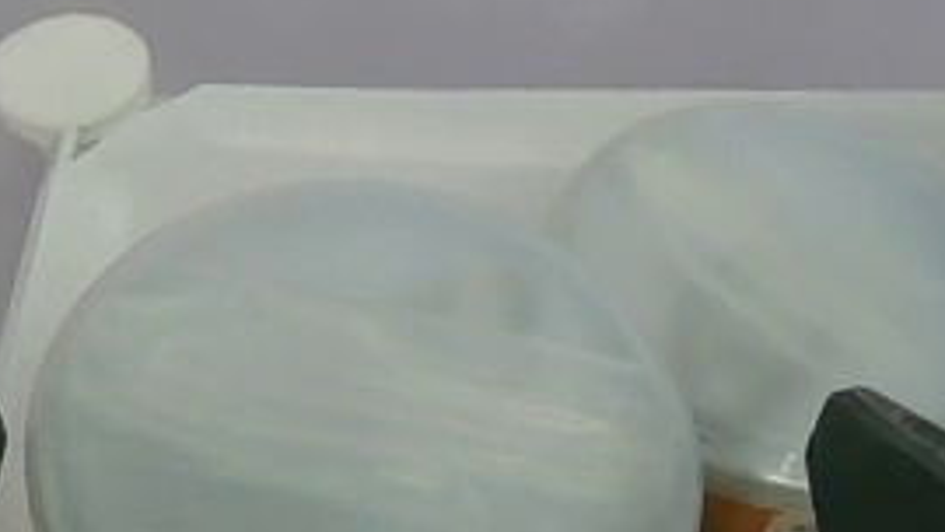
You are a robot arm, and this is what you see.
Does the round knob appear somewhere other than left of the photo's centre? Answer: No
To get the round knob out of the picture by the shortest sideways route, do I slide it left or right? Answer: Left
